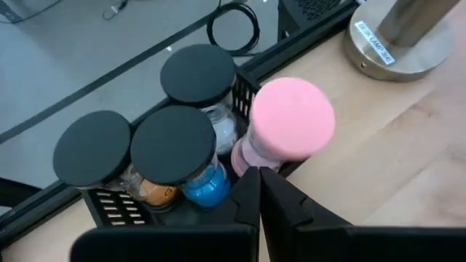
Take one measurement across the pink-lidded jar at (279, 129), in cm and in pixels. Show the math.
True size: about 4.0 cm
Opposite edges: (261, 88), (293, 161)
Apparent size = sqrt((293 - 261)^2 + (161 - 88)^2) = 80 px
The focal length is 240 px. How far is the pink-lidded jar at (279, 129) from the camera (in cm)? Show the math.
Distance = focal length * true size / apparent size = 240 * 4.0 / 80 = 12.0 cm
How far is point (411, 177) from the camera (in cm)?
19.6
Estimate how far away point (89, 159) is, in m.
0.125
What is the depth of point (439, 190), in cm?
18.9
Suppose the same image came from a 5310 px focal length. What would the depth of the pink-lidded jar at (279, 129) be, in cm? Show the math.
Distance = focal length * true size / apparent size = 5310 * 4.0 / 80 = 265.5 cm
